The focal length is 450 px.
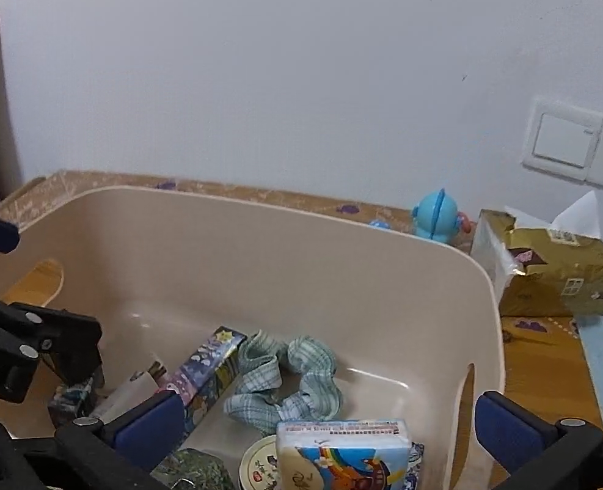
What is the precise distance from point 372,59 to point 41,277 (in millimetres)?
435

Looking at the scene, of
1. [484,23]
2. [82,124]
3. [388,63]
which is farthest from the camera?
[82,124]

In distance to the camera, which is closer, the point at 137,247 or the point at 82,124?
the point at 137,247

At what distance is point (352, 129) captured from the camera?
0.542 m

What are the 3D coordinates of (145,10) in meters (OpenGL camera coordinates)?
(-0.208, 0.311, -0.521)

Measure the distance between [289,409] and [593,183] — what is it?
1.525 ft

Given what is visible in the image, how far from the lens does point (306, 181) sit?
0.592 meters

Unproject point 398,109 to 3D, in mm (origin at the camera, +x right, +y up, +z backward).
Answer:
(111, 162, -515)

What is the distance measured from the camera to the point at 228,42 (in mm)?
524

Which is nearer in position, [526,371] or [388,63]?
[526,371]

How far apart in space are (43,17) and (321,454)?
0.699 metres

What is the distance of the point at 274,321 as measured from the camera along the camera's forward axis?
0.341 meters

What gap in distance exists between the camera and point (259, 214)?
0.305 meters

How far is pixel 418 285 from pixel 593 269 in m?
0.214

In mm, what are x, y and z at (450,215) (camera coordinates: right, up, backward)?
(153, 32, -456)

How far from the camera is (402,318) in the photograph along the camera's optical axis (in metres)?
0.301

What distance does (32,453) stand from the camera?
0.074 m

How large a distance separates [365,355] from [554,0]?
1.415 feet

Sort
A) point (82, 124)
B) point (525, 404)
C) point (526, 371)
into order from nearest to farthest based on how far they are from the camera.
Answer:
point (525, 404)
point (526, 371)
point (82, 124)

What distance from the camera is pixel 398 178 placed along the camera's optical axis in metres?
0.558

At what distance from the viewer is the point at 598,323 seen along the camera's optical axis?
42.9cm

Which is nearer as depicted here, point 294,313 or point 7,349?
point 7,349

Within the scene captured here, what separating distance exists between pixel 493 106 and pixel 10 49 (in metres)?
0.725
